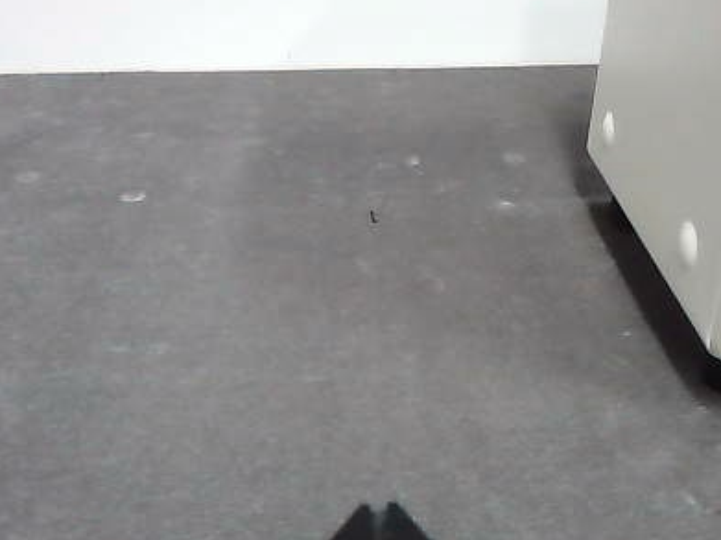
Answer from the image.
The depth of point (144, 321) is 39.4 cm.
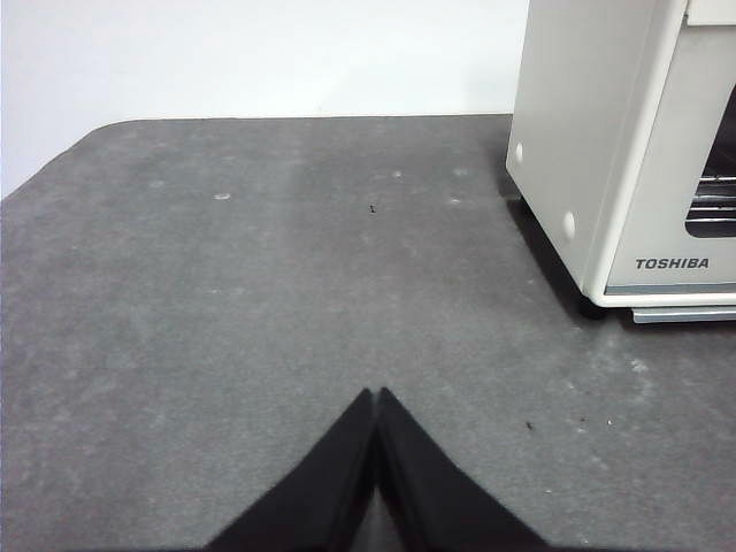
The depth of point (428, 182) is 53.6 cm.
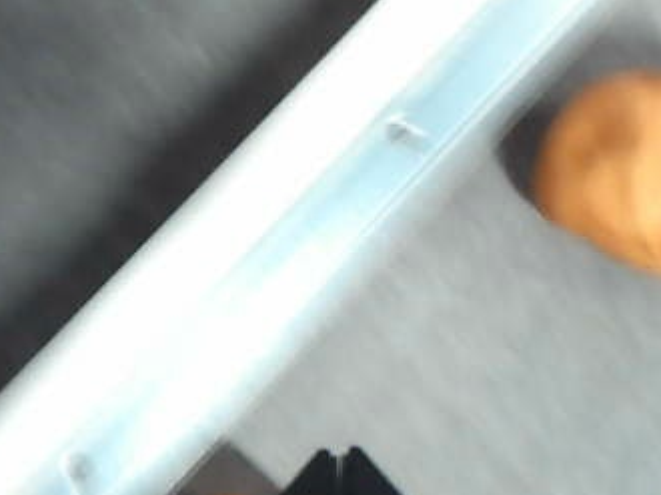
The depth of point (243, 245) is 27.6 cm.
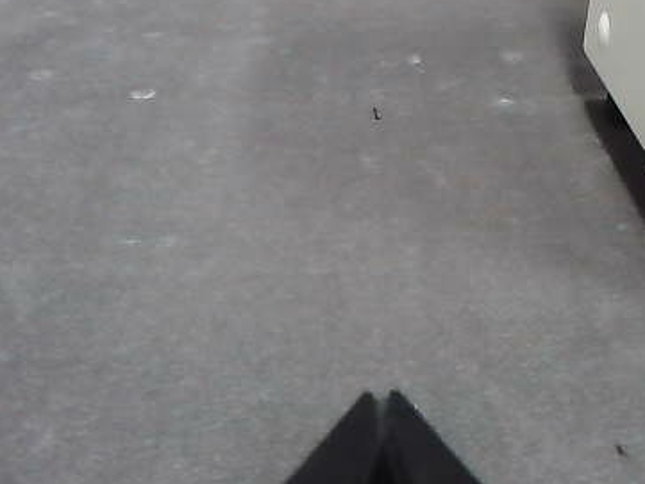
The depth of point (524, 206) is 39.0 cm.
